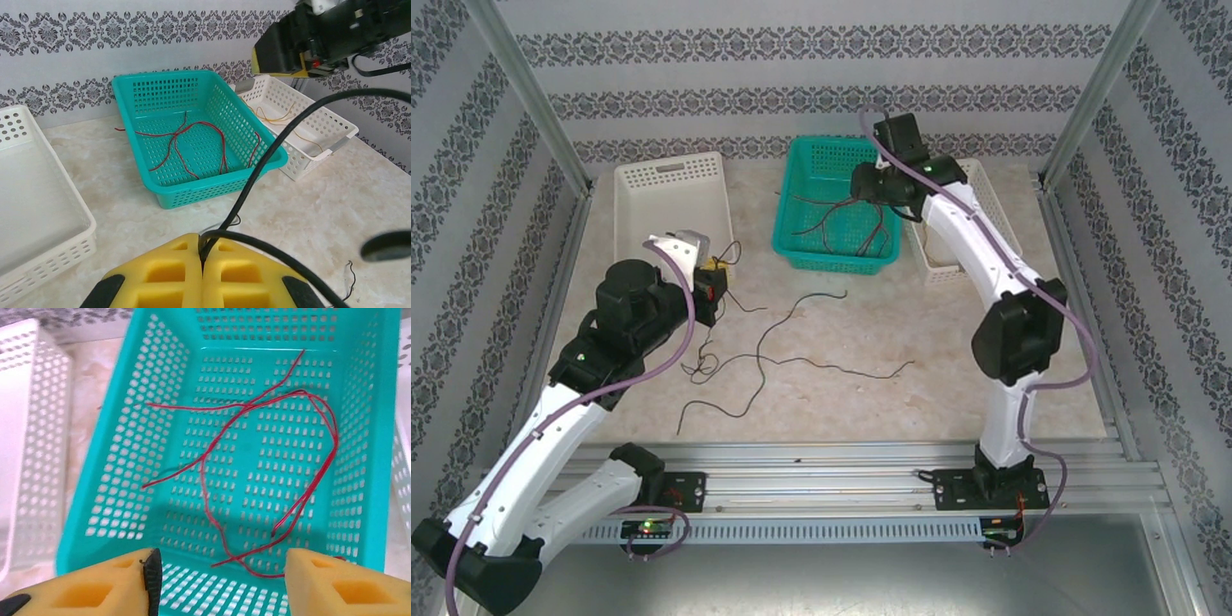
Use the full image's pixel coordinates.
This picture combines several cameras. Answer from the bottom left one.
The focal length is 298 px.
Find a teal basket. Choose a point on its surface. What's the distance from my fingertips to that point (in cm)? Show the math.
Where the fingertips would meet: at (223, 563), depth ≈ 9.3 cm
Teal basket: at (124, 479), depth ≈ 31.4 cm
Forward = object depth - fingertip depth = 31.4 - 9.3 = 22.1 cm
Right of the fingertips ≈ -10.4 cm
Down from the fingertips ≈ -0.6 cm
Straight-line distance = √(forward² + right² + down²) = √(22.1² + (-10.4)² + (-0.6)²) = 24.4 cm
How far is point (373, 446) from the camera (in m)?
0.223
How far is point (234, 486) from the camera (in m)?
0.345
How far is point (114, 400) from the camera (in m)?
0.297
